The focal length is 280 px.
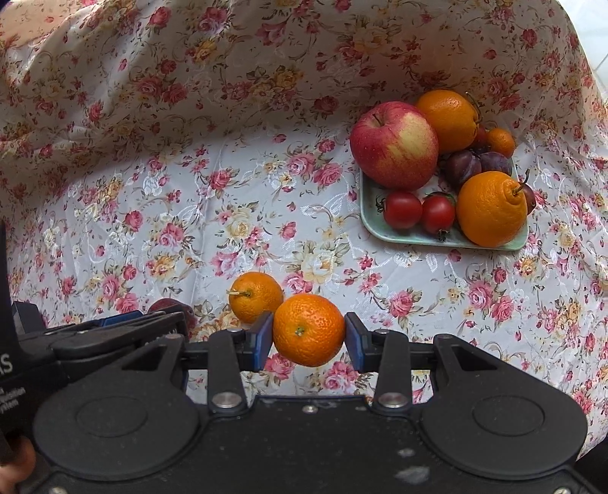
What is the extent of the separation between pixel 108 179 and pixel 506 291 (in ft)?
1.508

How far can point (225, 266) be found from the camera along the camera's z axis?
9.58 inches

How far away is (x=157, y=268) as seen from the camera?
0.244m

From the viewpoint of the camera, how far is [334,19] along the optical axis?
0.178 m

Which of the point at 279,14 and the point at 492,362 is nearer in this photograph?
the point at 492,362

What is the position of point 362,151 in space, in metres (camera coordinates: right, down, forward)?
(0.040, -0.077, 0.214)

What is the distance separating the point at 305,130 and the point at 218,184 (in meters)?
0.106

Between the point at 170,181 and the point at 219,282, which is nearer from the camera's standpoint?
the point at 219,282

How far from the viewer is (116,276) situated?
9.52 inches

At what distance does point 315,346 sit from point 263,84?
0.789 ft

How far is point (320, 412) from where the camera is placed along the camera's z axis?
5.4 cm

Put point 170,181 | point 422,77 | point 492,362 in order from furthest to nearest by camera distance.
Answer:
point 170,181 → point 422,77 → point 492,362

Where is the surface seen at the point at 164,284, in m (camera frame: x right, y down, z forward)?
(-0.138, 0.033, 0.239)

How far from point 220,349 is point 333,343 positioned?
0.185 feet

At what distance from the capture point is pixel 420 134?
19.2 cm

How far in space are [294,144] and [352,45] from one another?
0.383 feet

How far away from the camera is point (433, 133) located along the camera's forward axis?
19.8 centimetres

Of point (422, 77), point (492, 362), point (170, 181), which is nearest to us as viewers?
point (492, 362)

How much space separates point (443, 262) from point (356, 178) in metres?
0.112

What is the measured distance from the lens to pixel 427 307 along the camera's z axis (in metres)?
0.229

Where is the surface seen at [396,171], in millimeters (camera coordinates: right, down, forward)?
(65, -60, 207)

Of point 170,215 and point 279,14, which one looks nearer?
point 279,14

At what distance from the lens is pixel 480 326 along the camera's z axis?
221 millimetres
